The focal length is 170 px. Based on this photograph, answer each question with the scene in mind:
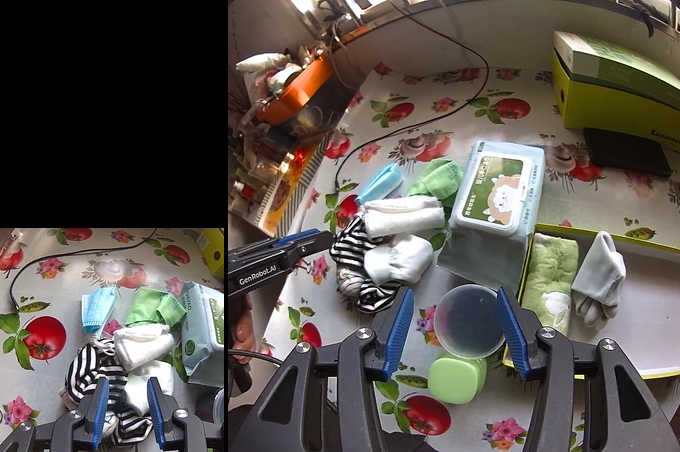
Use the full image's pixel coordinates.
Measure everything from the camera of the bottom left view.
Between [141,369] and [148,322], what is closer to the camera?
[141,369]

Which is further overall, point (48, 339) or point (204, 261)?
point (204, 261)

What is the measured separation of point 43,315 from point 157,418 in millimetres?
224

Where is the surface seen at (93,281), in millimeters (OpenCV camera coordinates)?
(-33, -100, 278)

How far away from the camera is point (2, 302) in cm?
23.7

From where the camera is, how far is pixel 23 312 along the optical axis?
240 millimetres

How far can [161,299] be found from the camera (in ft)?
0.874

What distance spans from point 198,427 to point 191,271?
0.368 metres

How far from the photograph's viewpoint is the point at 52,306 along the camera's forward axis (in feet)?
0.825

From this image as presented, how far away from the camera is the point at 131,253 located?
31.9 centimetres

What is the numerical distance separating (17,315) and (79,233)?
230 mm

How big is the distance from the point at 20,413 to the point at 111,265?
29.3 centimetres

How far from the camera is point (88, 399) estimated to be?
0.315 feet

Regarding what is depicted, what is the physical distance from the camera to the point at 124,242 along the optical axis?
330mm

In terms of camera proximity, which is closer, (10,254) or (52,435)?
(52,435)

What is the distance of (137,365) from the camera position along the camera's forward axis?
0.192 meters

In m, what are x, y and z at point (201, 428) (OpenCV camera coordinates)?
(0.041, 0.042, 0.063)
